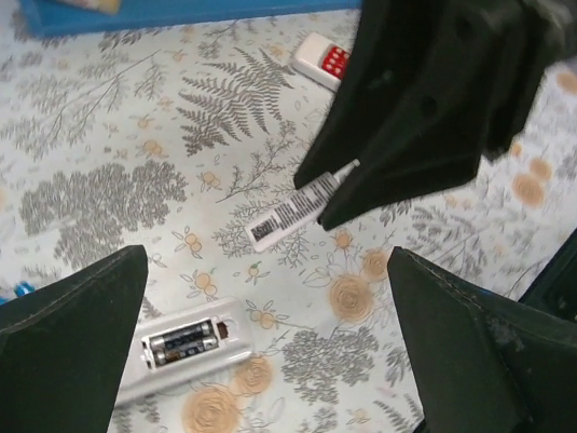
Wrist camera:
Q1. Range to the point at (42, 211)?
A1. 0.326 m.

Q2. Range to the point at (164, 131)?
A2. 0.383 m.

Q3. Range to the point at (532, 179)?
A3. 0.489 m.

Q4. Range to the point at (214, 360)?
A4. 0.301 m.

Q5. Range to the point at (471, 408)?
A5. 0.093 m.

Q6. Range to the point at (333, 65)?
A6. 0.451 m.

